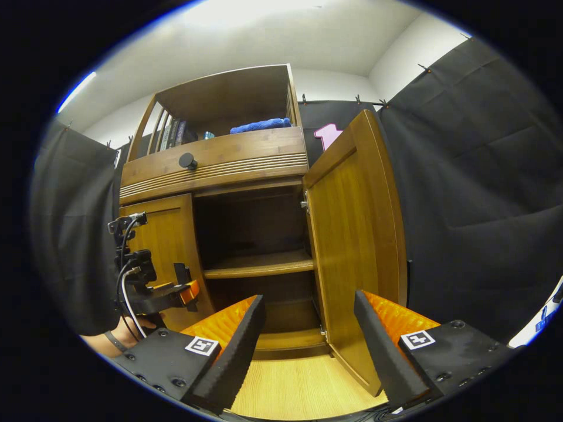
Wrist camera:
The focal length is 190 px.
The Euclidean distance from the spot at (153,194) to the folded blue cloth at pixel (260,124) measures 5 in.
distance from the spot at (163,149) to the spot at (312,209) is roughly 10 in
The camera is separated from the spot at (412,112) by 13 in.
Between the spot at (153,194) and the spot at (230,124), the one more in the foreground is the spot at (153,194).
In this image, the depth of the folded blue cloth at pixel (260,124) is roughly 7 in.
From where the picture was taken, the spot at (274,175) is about 6 in away.
